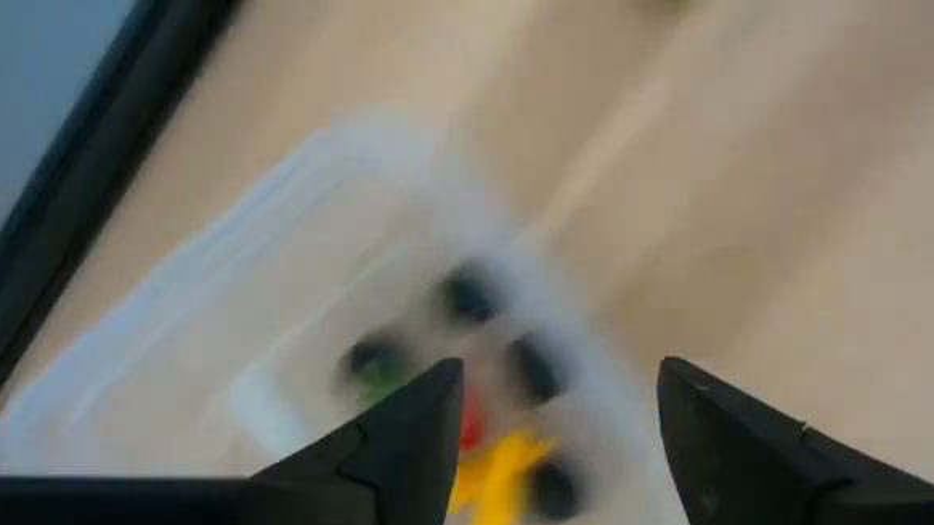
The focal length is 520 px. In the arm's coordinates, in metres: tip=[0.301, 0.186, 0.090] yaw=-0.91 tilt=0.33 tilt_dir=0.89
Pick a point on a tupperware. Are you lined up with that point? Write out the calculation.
Tupperware: at (207, 323)
Going straight down, the gripper lands at: (560, 335)
Error right in the image ~ -0.148 m
Error up in the image ~ 0.005 m
Image right, in the arm's axes = (cos(yaw), sin(yaw)) = (cos(-0.91), sin(-0.91)) = (0.614, -0.790)
Image up, in the arm's axes = (-sin(yaw), cos(yaw)) = (0.790, 0.614)
Move = error right * image right + error up * image up = -0.148 * (0.614, -0.790) + 0.005 * (0.790, 0.614) = (-0.087, 0.120) m
Goal = tip + move = (0.301, 0.186) + (-0.087, 0.120) = (0.214, 0.306) m
Distance to move = sqrt((-0.087)**2 + 0.120**2) = 0.148 m
Lined up (within 0.02 m)? 0.148 >= 0.02, so no
